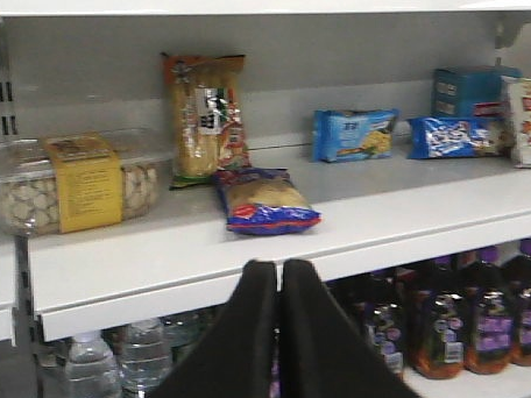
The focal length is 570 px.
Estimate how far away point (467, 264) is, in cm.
92.9
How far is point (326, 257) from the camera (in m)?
0.670
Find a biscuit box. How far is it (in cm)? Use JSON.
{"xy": [465, 90], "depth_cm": 102.1}
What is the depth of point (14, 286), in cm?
57.4
